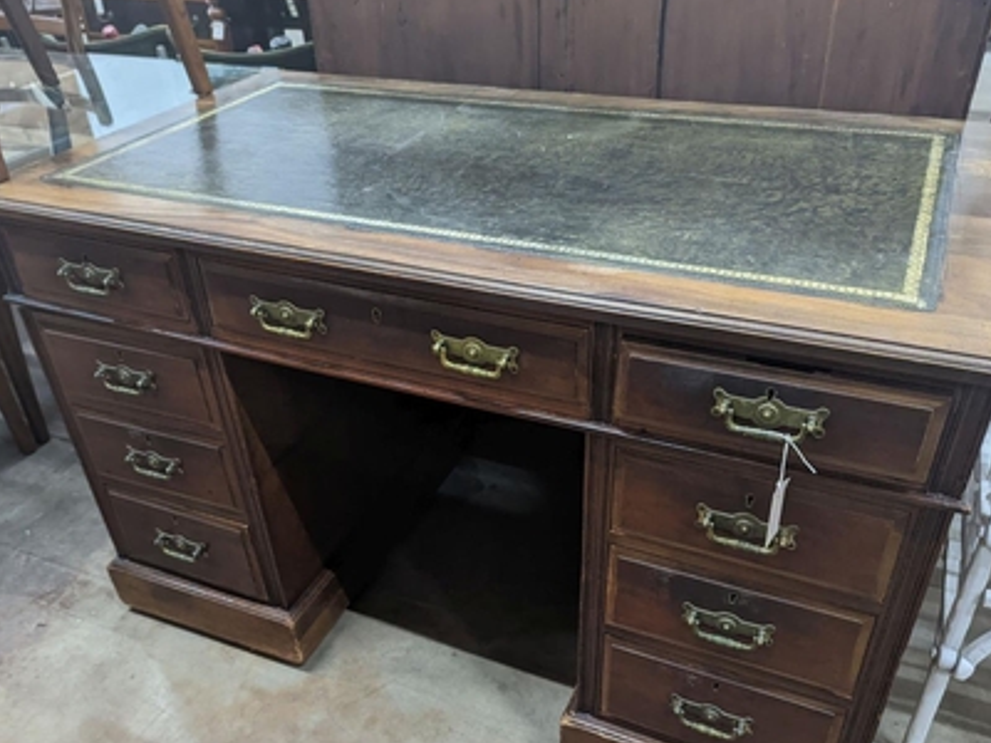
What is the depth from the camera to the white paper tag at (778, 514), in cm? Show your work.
Edges: (782, 478), (769, 548)
Physical size across the line of sight ~ 7.7 cm
Apparent size = sqrt((782 - 769)**2 + (548 - 478)**2) = 71 px
Focal length ~ 890 px
Depth = focal length * physical size / apparent size = 890 * 7.7 / 71 = 96.5 cm
